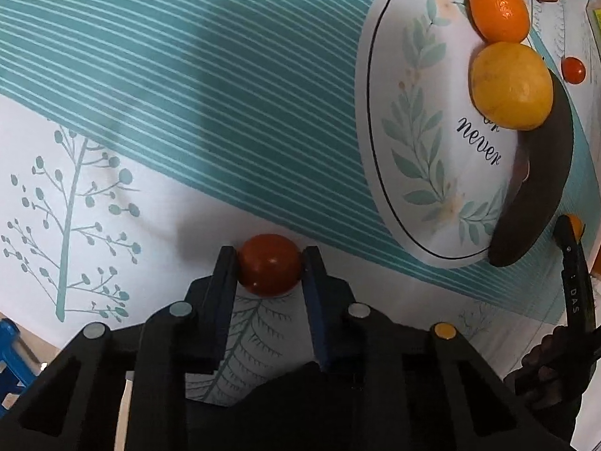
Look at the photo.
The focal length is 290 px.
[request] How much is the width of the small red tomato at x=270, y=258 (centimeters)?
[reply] Roughly 2.3 centimeters.
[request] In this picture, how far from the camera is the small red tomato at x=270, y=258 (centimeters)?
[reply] Roughly 10.3 centimeters.
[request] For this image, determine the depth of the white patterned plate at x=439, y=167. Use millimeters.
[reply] Roughly 121 millimeters.
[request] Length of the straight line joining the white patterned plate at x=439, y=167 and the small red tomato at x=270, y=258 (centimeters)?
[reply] Roughly 9.1 centimeters.
